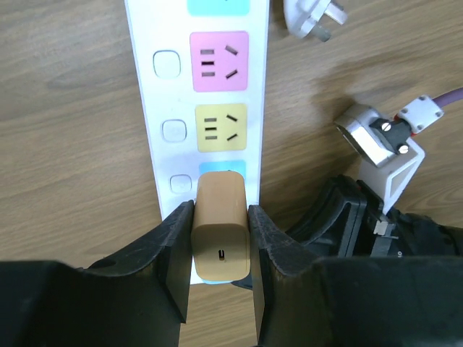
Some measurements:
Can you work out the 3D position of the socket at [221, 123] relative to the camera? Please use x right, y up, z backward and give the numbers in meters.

-0.008, 0.036, -0.188

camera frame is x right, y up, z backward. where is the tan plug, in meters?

-0.006, -0.025, -0.129

